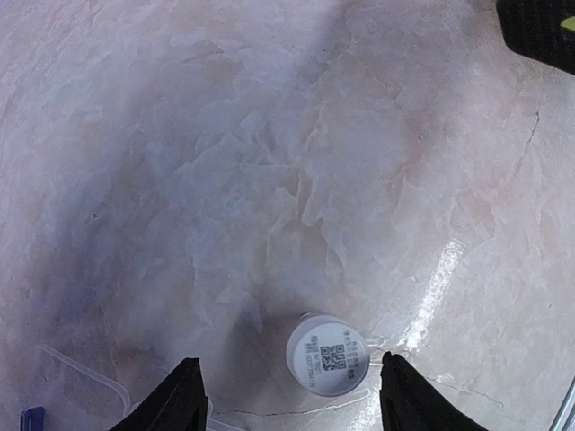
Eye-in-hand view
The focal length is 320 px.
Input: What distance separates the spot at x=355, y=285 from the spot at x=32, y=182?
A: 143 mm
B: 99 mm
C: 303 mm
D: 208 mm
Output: D
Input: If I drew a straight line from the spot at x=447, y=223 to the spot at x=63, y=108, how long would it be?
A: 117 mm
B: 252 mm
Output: B
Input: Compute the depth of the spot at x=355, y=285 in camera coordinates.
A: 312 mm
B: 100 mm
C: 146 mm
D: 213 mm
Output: C
